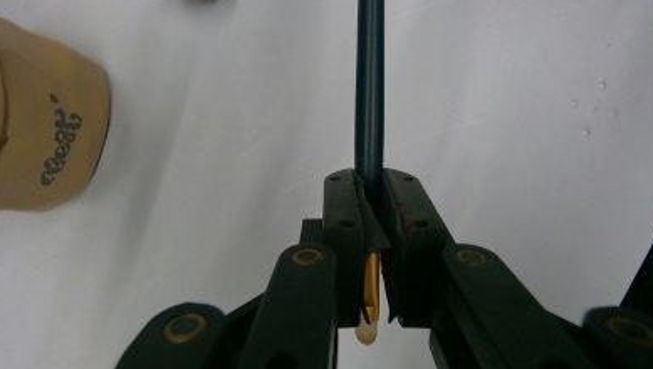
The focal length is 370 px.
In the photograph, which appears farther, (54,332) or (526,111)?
(54,332)

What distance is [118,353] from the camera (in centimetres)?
20.1

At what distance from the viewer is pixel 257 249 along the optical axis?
189 millimetres

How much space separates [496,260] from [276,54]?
13.9 centimetres

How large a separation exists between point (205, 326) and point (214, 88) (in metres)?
0.142

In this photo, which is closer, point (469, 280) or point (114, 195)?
point (469, 280)

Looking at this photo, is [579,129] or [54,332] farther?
[54,332]

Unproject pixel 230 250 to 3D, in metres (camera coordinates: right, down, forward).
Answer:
(-0.049, 0.034, 0.190)

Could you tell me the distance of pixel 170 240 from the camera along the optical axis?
0.190m

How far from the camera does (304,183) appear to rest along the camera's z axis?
0.598ft

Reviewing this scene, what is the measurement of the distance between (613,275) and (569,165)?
0.063m

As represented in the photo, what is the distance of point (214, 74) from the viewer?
0.176m

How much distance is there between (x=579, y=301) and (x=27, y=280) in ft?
0.957

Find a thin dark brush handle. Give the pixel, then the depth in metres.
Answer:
(371,83), 0.100 metres

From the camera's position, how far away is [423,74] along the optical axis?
6.73 inches

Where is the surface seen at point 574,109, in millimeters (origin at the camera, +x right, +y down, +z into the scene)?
(118, -35, 169)

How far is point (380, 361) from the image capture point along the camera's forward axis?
19.5 centimetres

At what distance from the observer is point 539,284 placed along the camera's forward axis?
18.4 cm
